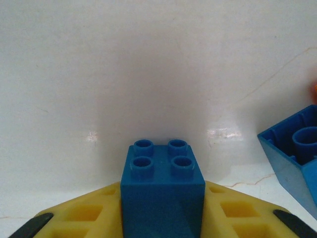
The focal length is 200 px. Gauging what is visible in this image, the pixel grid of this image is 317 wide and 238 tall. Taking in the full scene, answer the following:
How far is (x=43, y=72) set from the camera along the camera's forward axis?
8.6 centimetres

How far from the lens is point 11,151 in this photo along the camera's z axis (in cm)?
9.7

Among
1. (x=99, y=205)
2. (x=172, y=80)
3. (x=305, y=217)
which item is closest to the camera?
(x=99, y=205)

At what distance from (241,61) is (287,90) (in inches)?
1.13

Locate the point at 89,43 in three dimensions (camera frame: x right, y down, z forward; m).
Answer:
(-0.030, -0.032, 0.083)

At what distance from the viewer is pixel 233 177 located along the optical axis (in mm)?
110

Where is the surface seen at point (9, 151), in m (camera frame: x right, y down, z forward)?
(-0.075, 0.016, 0.097)

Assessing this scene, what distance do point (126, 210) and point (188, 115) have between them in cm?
5.0

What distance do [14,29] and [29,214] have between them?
98 mm

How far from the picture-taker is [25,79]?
8.6 centimetres

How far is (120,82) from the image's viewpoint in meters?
0.089

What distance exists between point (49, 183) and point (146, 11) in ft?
0.325

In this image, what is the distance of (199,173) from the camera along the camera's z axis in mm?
80

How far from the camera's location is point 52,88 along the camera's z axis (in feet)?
0.289

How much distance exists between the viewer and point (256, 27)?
0.085m

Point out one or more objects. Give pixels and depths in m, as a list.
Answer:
- worktop (148, 64): 0.087 m
- blue brick (162, 196): 0.074 m

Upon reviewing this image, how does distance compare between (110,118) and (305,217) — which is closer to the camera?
(110,118)

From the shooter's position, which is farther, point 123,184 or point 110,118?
point 110,118
